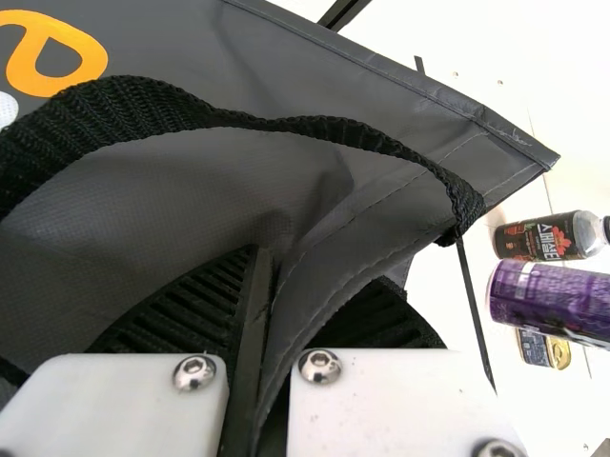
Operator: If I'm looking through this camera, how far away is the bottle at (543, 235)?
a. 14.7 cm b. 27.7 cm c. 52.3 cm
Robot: c
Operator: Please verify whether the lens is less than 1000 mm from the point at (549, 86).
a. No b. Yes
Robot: b
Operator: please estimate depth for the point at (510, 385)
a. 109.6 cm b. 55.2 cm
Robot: b
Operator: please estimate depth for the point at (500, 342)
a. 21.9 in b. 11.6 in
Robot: a
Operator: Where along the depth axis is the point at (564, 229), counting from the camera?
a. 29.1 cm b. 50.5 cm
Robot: b
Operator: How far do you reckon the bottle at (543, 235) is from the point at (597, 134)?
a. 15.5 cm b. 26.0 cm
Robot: b
